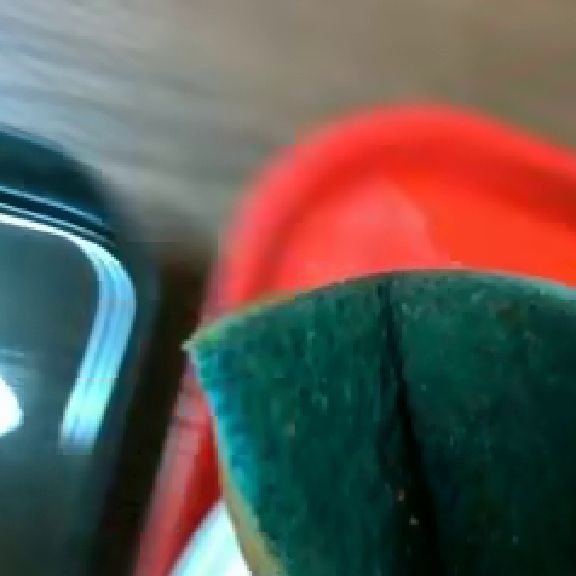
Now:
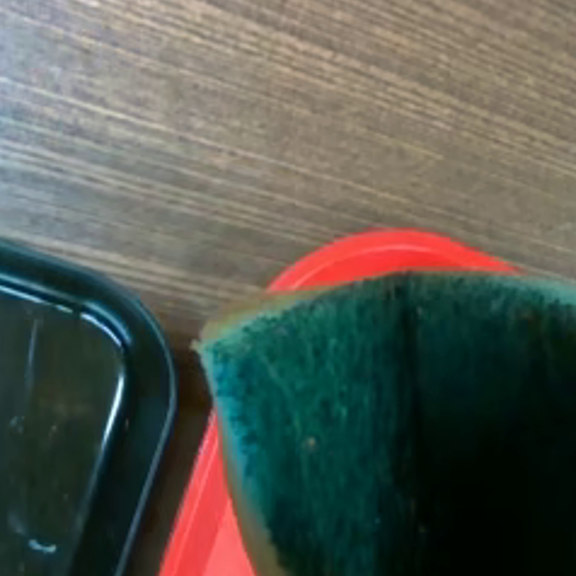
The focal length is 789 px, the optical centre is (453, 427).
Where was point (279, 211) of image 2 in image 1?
[285, 107]
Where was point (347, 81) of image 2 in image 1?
out of view
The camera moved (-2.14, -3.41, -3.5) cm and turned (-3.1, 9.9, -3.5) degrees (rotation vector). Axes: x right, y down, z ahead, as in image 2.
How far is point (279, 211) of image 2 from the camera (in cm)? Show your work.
Match in image 1: (285, 107)
Lens distortion: small
With the camera's turn undone = (285, 107) rotated by (3.1, -9.9, 3.5) degrees = (153, 23)
Shift in y = 23 - 211 = -188 px
Pixels from centre = 23 - 427 = -404 px
Depth = (focal length * move down - pixels from centre * move ahead) / shift = (789 * (-3.41) - (-404) * (-3.5)) / (-188) = (-2690.49 - 1414) / (-188) = -4104.49 / (-188) = 21.8 cm
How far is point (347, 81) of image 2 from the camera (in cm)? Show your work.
Match in image 1: out of view, so can't triangulate
Estimated depth ≈ 21.9 cm
